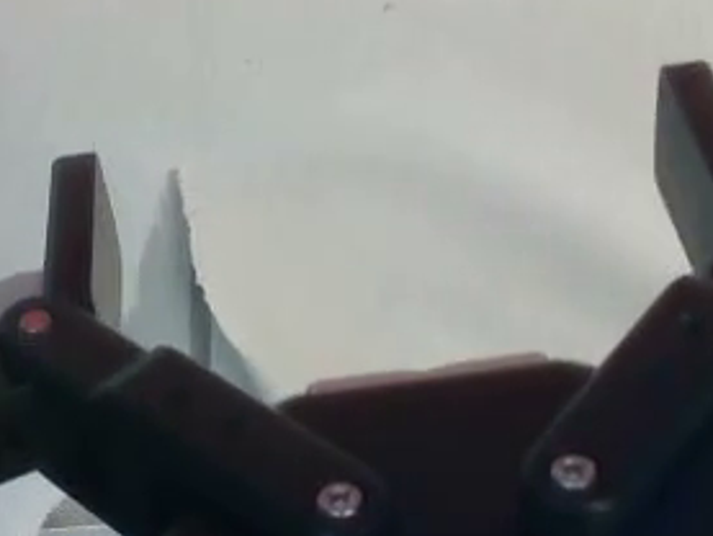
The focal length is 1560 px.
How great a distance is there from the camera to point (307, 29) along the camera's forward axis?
577 mm

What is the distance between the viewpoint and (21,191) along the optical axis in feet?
1.936

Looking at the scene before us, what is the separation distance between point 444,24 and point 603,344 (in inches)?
6.88

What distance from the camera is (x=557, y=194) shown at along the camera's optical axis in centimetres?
64.0

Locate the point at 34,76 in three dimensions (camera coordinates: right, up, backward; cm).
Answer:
(-11.6, 7.0, -56.4)

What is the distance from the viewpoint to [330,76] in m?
0.589

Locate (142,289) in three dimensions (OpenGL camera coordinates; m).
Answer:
(-0.086, -0.008, -0.625)

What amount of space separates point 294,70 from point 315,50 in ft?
0.035

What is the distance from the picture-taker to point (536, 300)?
66.8cm

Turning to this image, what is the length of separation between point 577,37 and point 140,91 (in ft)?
0.537

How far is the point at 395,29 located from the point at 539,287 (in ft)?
0.455

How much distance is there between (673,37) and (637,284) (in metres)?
0.112

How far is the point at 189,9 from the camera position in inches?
22.15

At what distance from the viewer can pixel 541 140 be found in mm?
624

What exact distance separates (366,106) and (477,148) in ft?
0.162

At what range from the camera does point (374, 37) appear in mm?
584

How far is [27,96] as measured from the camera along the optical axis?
56.8cm

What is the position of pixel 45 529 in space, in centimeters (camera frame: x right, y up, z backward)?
(-13.6, -11.4, -67.1)
